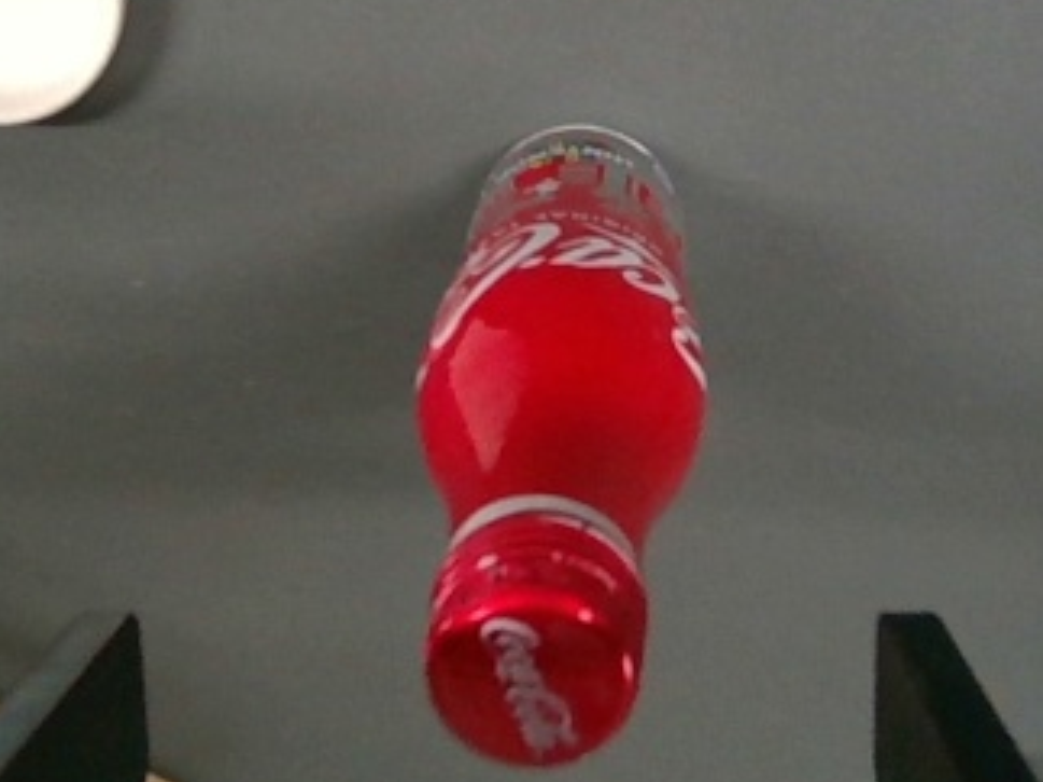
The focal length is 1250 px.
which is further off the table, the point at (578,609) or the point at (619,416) point at (578,609)
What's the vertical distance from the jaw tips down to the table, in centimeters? 17.3
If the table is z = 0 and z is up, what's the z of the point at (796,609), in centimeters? 0.0
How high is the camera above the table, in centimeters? 30.4
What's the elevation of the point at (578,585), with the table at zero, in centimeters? 17.4
